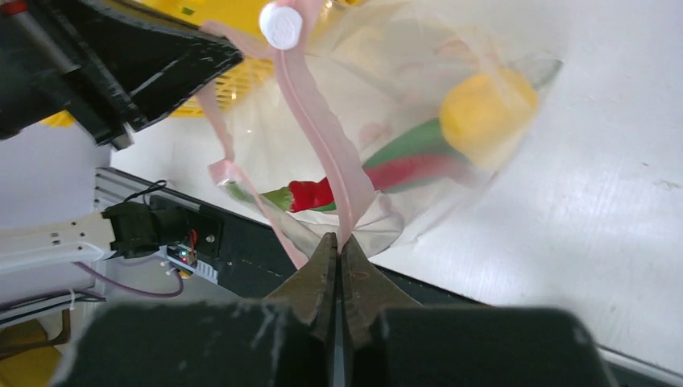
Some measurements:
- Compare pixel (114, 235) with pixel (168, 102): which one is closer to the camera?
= pixel (168, 102)
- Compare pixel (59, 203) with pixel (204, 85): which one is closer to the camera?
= pixel (204, 85)
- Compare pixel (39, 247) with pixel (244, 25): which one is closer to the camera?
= pixel (244, 25)
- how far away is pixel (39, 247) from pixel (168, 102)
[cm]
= 39.3
